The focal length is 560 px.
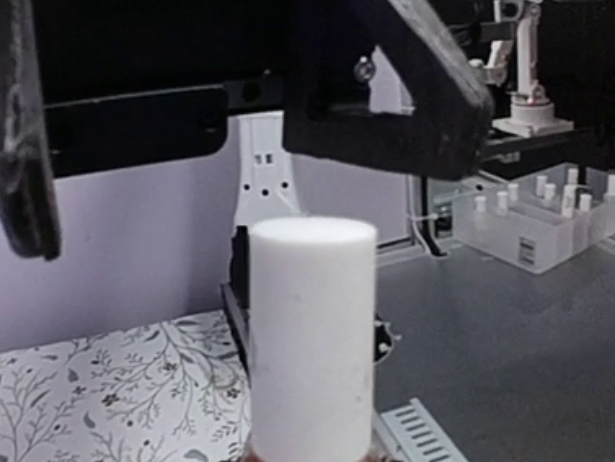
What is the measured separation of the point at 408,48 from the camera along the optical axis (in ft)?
0.313

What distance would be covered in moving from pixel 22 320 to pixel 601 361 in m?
0.693

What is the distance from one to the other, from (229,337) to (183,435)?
0.166 m

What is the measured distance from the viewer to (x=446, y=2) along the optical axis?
2.263 ft

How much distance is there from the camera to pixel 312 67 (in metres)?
0.134

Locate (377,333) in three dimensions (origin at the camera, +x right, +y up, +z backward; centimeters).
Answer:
(7.5, -11.1, -58.8)

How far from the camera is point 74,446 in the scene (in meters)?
0.462

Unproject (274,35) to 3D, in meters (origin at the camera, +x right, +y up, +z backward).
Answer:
(-0.009, 0.053, -0.145)

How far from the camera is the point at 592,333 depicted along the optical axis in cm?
52.9

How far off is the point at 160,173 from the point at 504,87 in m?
0.926

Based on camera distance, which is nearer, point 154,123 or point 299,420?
point 299,420

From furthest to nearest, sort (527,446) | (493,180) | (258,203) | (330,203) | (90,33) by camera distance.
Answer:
(493,180)
(330,203)
(258,203)
(527,446)
(90,33)

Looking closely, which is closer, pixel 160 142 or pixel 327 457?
pixel 327 457

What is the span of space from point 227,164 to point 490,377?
0.407 m

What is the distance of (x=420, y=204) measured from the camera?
78.1 centimetres

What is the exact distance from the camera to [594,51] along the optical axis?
3352 mm

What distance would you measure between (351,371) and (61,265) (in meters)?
0.685

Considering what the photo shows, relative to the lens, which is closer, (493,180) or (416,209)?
(416,209)

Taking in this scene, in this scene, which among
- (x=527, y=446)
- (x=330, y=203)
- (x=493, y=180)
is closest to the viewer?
(x=527, y=446)

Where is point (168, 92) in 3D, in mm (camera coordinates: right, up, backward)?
(-35, 35, -135)

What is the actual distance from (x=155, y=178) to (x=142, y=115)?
1.843 feet

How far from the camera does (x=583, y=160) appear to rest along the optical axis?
48.80 inches

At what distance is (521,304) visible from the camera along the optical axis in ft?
1.993
